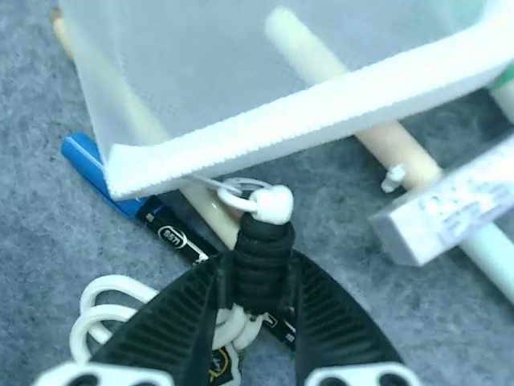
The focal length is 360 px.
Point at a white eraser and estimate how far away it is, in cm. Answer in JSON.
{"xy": [454, 211], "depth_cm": 9.6}
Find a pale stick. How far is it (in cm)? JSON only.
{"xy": [305, 52], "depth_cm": 12.3}
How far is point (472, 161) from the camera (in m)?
0.100
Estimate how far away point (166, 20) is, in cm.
13.2
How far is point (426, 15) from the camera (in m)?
0.114
